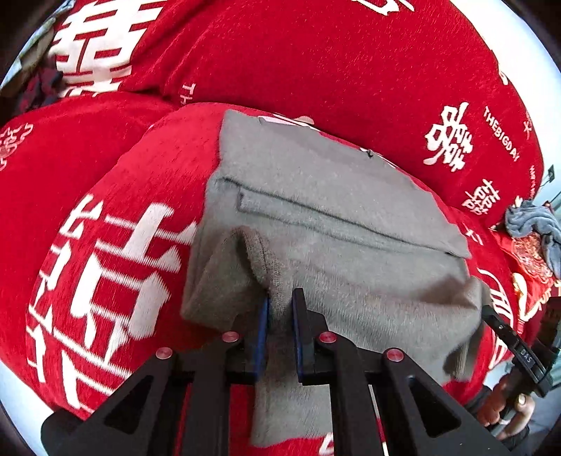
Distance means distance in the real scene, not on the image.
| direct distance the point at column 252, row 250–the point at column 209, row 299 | 4.3 cm |
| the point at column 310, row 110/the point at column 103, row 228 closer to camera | The point at column 103, row 228 |
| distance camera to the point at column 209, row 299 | 12.5 cm |
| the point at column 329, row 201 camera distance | 20.9 cm |
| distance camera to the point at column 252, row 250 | 11.9 cm |
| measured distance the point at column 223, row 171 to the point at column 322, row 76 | 28.1 cm |
